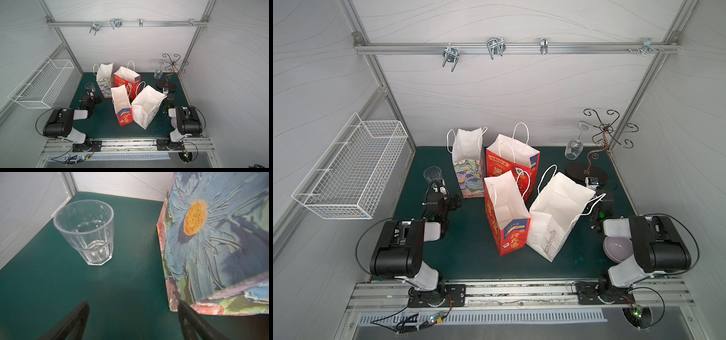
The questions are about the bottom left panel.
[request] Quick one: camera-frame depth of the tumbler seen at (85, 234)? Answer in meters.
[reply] 0.125 meters
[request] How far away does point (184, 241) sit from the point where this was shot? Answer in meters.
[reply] 0.120 meters
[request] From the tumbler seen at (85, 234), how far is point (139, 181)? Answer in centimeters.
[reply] 32.3 centimeters
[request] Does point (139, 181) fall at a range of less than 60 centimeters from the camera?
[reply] Yes
